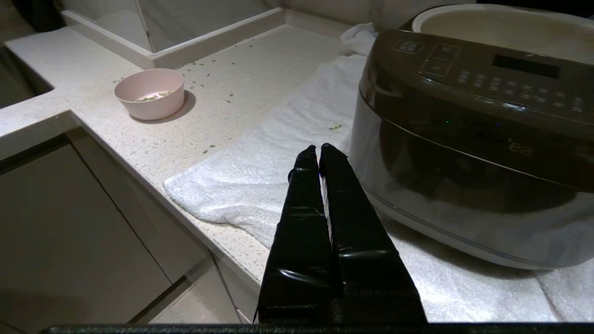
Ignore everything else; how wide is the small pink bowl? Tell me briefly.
Roughly 11.9 cm.
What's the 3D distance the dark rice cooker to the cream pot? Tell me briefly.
Best guess: 31.1 cm.
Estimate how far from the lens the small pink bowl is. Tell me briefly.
The camera is 58.7 cm from the small pink bowl.
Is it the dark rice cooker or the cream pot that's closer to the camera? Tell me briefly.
That's the dark rice cooker.
